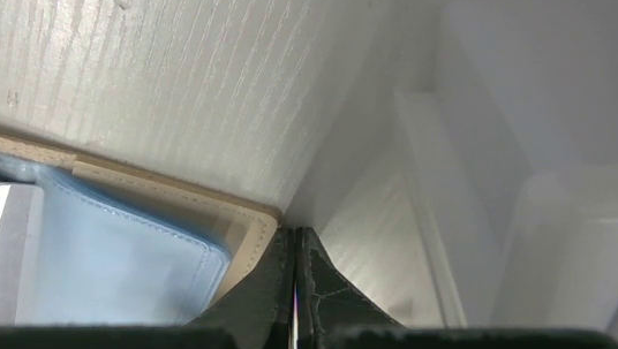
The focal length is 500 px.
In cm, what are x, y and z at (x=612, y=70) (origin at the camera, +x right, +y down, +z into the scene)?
(4.8, -1.6, 7.9)

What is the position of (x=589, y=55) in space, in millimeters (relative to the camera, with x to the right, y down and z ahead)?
(46, -20, 83)

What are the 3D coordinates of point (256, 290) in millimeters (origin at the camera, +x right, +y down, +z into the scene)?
(-10, 22, 94)

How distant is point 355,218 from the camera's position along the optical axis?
0.143 m

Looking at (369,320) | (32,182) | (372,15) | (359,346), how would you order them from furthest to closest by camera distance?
(32,182), (372,15), (369,320), (359,346)

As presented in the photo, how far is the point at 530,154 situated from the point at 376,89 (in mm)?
55

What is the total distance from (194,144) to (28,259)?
0.066 meters

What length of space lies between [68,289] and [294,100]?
9.5 cm

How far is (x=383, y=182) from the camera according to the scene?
0.445ft

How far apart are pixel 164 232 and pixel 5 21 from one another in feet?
0.215

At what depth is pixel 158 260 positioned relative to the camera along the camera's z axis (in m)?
0.148

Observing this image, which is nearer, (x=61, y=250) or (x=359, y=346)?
(x=359, y=346)

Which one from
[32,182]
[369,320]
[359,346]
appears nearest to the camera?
[359,346]

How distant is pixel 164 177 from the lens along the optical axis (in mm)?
133

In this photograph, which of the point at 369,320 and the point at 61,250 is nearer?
the point at 369,320

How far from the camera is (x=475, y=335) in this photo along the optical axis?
34 mm

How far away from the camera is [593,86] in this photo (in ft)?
0.251

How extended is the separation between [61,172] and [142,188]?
0.021 meters

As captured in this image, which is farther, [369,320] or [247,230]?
[247,230]

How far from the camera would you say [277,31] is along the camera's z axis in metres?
0.109

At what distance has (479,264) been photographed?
0.080 meters

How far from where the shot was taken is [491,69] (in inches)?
3.30

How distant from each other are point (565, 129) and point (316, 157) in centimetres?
6.8
